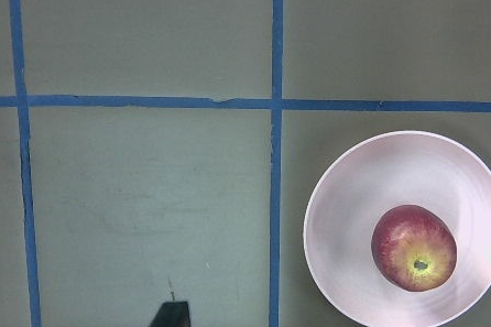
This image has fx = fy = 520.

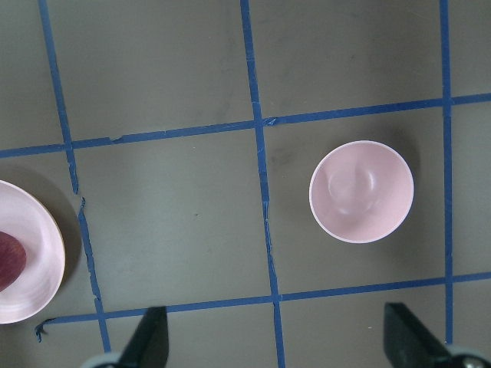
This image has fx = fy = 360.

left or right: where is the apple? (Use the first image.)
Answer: right
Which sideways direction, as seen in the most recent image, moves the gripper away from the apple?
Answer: right
